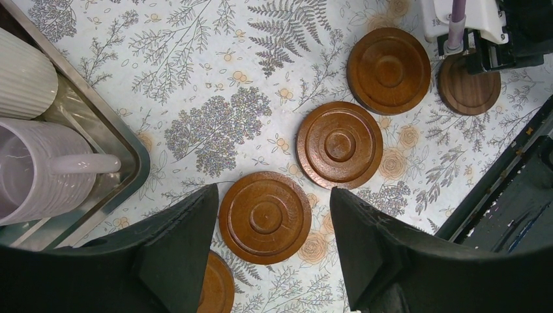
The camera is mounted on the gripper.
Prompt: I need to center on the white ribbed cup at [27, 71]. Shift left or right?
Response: left

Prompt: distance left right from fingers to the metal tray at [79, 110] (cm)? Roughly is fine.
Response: 22 centimeters to the left

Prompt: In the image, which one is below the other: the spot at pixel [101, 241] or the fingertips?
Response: the spot at pixel [101, 241]

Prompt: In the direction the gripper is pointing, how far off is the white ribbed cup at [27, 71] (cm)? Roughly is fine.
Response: 15 centimeters

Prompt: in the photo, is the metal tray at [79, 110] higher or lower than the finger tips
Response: higher

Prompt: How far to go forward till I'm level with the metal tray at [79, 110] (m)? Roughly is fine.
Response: 0.16 meters

